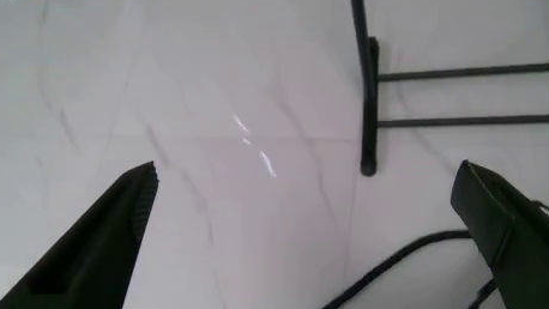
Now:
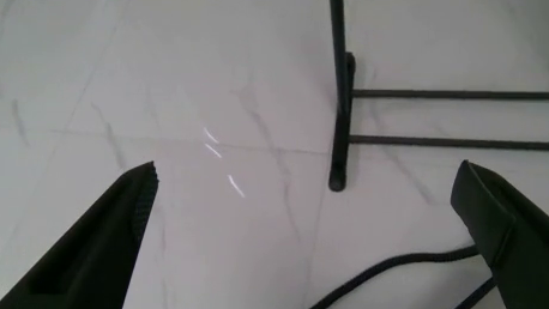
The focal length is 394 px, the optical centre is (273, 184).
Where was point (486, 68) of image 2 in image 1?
[512, 41]
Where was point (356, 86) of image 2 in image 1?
[381, 71]
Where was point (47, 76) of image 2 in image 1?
[86, 83]
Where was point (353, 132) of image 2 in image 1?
[380, 117]
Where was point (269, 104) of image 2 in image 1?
[297, 95]
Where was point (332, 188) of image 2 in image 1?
[364, 173]
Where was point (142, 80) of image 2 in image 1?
[174, 81]
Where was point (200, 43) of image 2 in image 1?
[226, 39]
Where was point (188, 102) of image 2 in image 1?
[220, 99]
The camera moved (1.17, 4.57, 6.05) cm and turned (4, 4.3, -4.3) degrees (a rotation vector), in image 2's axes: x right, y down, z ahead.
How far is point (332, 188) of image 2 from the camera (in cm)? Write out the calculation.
In image 1: (364, 173)
Lens distortion: small
Corrected for the turn = (364, 173) rotated by (-4, -4.3, 4.3) degrees = (333, 206)
Disparity in y = 206 - 188 = 18 px
Pixels from centre = 206 - 184 = 22 px
Depth = (focal length × move down - pixels from centre × move ahead) / disparity = (394 × 4.57 - 22 × 6.05) / 18 = (1800.58 - 133.1) / 18 = 1667.48 / 18 = 92.6 cm
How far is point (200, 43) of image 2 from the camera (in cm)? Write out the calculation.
In image 1: (226, 39)
Lens distortion: small
Corrected for the turn = (226, 39) rotated by (-4, -4.3, 4.3) degrees = (207, 64)
Disparity in y = 64 - 43 = 21 px
Pixels from centre = 64 - 184 = -120 px
Depth = (focal length × move down - pixels from centre × move ahead) / disparity = (394 × 4.57 - (-120) × 6.05) / 21 = (1800.58 - (-726)) / 21 = 2526.58 / 21 = 120.3 cm
